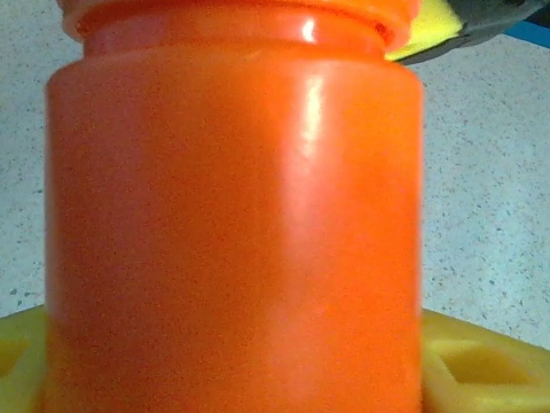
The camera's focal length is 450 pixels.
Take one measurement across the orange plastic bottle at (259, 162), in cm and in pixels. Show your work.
Physical size ~ 4.8 cm
Opposite edges: (48, 162), (419, 162)
Apparent size = 419 - 48 = 371 px
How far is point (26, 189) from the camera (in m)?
0.336
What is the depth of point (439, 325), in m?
0.070
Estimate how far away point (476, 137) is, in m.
0.414
